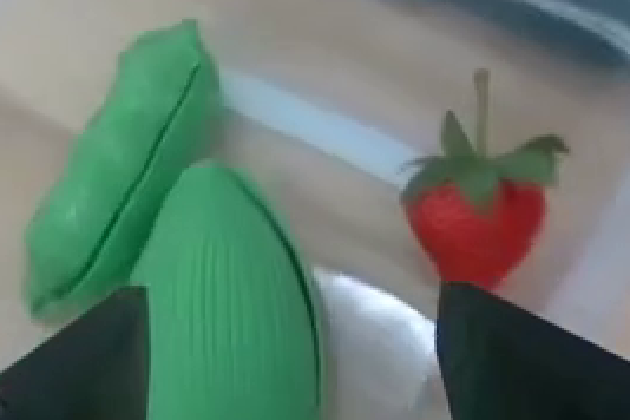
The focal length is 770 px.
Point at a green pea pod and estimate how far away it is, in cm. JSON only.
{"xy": [121, 161], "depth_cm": 20.3}
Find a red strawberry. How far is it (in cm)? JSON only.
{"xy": [475, 215], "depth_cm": 17.2}
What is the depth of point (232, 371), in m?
0.157
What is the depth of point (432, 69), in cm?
21.9
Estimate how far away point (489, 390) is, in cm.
8.9
